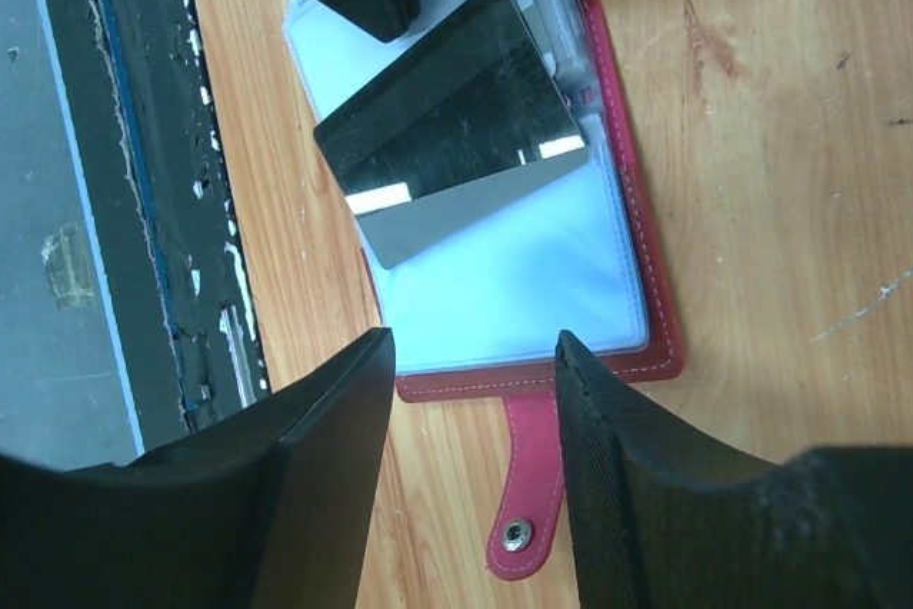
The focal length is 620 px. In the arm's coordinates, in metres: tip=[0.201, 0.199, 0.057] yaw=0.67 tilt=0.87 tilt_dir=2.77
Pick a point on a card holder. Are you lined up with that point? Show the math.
Card holder: at (507, 295)
Spot straight below the gripper: (529, 317)
Error right in the picture ≈ -0.007 m
Error up in the picture ≈ 0.006 m
Picture right, in the arm's axes = (cos(yaw), sin(yaw)) = (cos(0.67), sin(0.67)) = (0.784, 0.621)
Picture up, in the arm's axes = (-sin(yaw), cos(yaw)) = (-0.621, 0.784)
Move = error right · picture right + error up · picture up = -0.007 · (0.784, 0.621) + 0.006 · (-0.621, 0.784) = (-0.009, 0.000) m
New position = tip + move = (0.201, 0.199) + (-0.009, 0.000) = (0.192, 0.199) m
Length of the move = √((-0.009)² + 0.000²) = 0.009 m
Lined up (within 0.02 m)? 0.009 < 0.02, so yes
